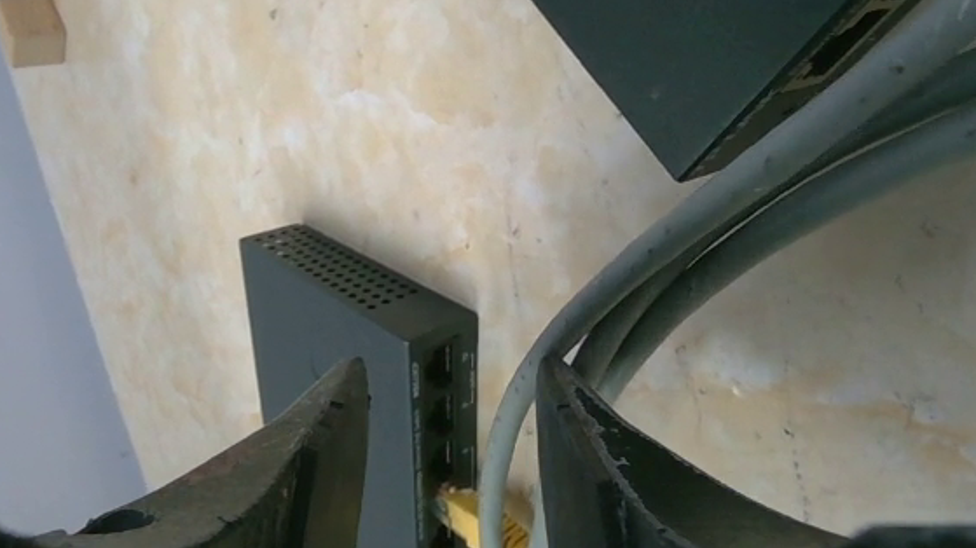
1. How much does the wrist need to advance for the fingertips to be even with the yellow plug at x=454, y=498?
roughly 11 millimeters
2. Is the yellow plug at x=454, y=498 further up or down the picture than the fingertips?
down
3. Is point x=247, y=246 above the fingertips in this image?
yes
